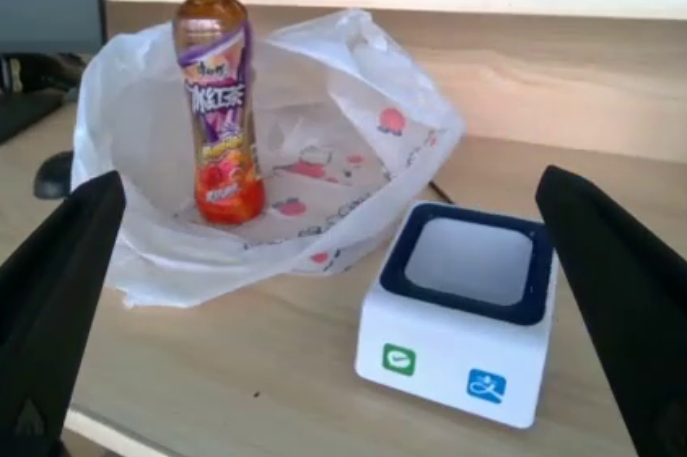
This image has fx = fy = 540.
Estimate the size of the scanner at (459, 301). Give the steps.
Actual size ≈ 12.6 cm
Edge pixels: (439, 404), (478, 212)
Apparent size = √((478 - 439)² + (404 - 212)²) = 196 px
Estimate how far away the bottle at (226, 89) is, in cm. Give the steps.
Actual size ≈ 5.0 cm
Edge pixels: (188, 94), (249, 87)
Apparent size = √((249 - 188)² + (94 - 87)²) = 61 px
Distance from the camera = focal length · actual size / apparent size = 540 · 5.0 / 61 = 44.3 cm
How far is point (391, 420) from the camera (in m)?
0.31
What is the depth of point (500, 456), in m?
0.28
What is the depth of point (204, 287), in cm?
38.5
